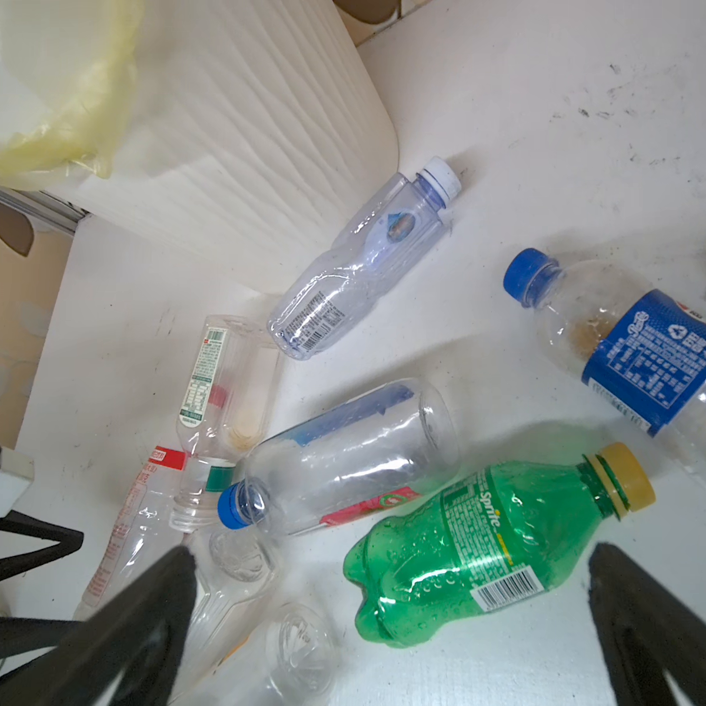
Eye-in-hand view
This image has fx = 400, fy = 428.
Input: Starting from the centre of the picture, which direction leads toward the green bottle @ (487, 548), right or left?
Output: Right.
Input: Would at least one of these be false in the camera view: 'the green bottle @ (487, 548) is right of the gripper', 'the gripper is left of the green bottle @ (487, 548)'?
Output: No.
